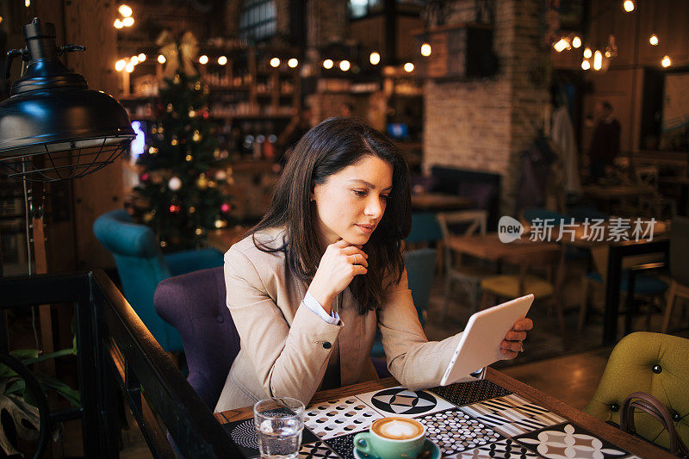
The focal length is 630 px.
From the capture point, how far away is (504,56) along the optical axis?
7273 mm

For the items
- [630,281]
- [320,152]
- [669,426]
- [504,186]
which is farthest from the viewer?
[504,186]

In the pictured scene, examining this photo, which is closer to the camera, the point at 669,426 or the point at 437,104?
the point at 669,426

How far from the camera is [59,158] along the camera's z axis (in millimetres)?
3061

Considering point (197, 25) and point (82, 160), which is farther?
point (197, 25)

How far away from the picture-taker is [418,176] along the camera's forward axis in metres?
8.51

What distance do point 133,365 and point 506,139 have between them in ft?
20.6

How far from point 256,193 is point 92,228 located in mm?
6975

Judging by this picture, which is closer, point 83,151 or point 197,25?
point 83,151

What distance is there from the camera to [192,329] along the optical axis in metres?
2.23

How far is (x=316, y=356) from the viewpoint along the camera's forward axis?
5.24 ft

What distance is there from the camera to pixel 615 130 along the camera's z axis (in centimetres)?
555

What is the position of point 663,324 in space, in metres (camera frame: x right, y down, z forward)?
(1.92, 0.57, 3.78)

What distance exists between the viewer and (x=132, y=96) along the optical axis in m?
10.6

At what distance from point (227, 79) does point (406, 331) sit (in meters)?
9.70

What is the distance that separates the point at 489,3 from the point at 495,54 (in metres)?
0.62

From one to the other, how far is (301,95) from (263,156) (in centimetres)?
172

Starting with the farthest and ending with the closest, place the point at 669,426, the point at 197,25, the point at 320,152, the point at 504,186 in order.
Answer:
the point at 197,25 → the point at 504,186 → the point at 320,152 → the point at 669,426

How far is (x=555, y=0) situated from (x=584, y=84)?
3126mm

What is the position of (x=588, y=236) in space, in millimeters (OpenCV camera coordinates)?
(1595, 45, 4109)

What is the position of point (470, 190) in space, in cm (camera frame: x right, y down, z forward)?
(151, -46, 755)

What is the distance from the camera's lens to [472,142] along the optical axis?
25.8ft

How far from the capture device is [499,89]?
7.35 meters
